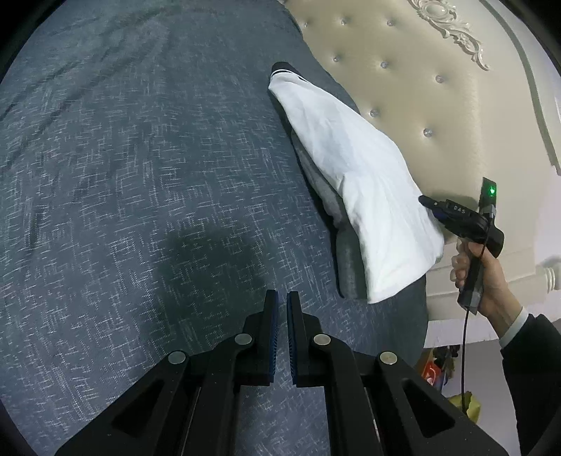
Need depth of point (149,152) from the camera. Use cm. -> 17.1 cm
What's nearer the camera in this picture, point (201,168) or point (428,141)? -> point (201,168)
Please report the distance between the lens and point (269,53). Use cm. -> 33.4 cm
What distance is there between point (304,193) and point (194,82) in cm? -> 22.0 cm
the depth at point (227,133) in cm? -> 22.8 cm
